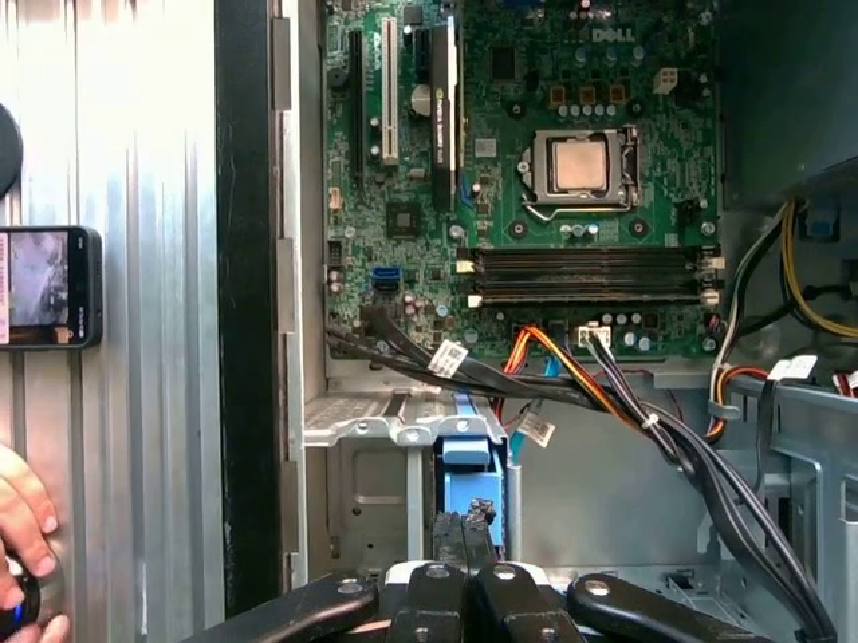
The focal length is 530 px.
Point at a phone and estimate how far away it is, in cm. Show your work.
Pixel: (47, 304)
Edges: (50, 227), (50, 347)
Span in pixels = 347 - 227 = 120 px
Actual span ≈ 7.8 cm
Depth = focal length * actual span / span in pixels = 530 * 7.8 / 120 = 34.5 cm
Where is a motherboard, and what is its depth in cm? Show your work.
Pixel: (535, 173)
Edges: (327, 180), (717, 180)
Span in pixels = 717 - 327 = 390 px
Actual span ≈ 24.4 cm
Depth = focal length * actual span / span in pixels = 530 * 24.4 / 390 = 33.2 cm
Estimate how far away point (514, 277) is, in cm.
32.2
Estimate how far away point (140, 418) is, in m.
0.35
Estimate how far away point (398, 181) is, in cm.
33.0
